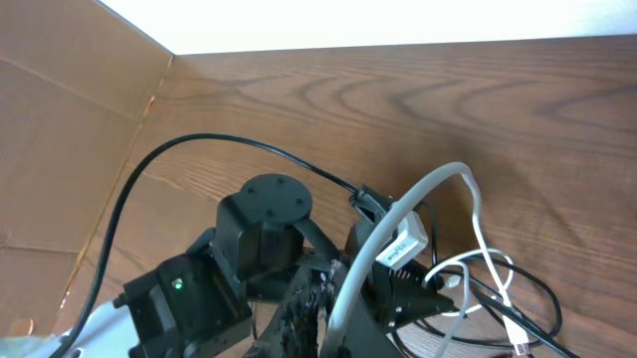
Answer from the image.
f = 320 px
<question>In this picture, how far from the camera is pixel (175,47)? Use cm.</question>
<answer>88.6 centimetres</answer>
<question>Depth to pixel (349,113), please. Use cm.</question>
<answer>55.4 centimetres</answer>
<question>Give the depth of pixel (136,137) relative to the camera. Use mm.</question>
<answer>896 millimetres</answer>
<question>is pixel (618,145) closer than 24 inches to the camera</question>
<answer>yes</answer>
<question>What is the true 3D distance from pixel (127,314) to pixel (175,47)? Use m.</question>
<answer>0.833 metres</answer>
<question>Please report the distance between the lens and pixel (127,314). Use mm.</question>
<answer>239 millimetres</answer>
